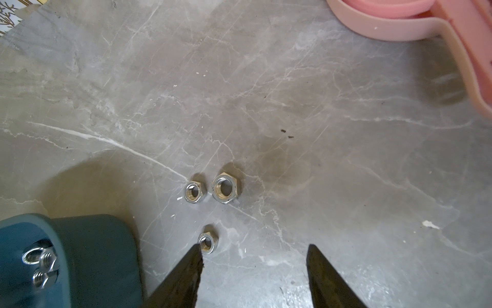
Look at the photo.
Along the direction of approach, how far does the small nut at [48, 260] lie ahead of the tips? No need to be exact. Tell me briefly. About 0.06 m, forward only.
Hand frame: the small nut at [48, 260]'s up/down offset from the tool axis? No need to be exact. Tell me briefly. Looks like 0.09 m down.
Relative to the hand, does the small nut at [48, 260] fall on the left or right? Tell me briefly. Left.
